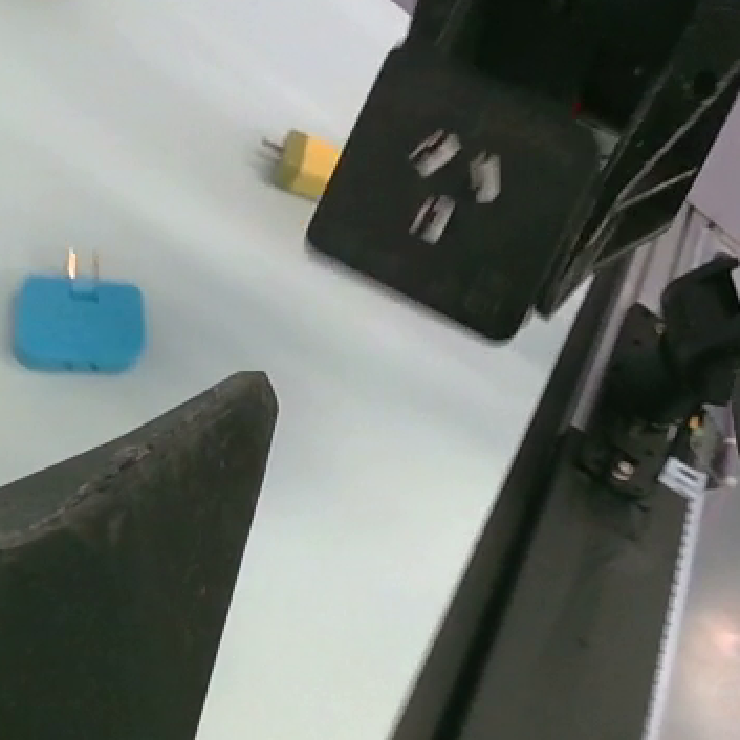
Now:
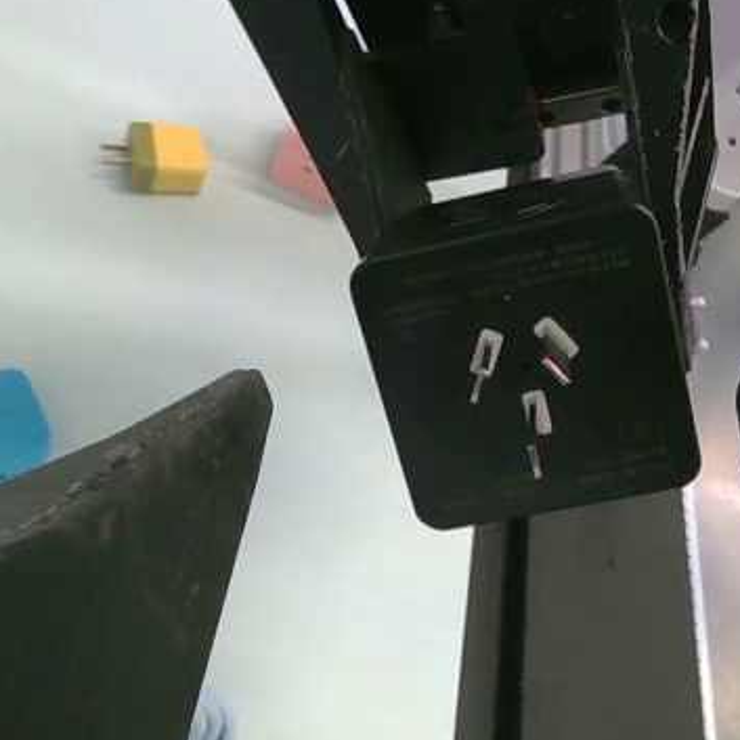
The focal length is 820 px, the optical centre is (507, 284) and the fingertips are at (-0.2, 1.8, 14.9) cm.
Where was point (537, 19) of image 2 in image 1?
[618, 49]
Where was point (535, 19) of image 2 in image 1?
[617, 47]
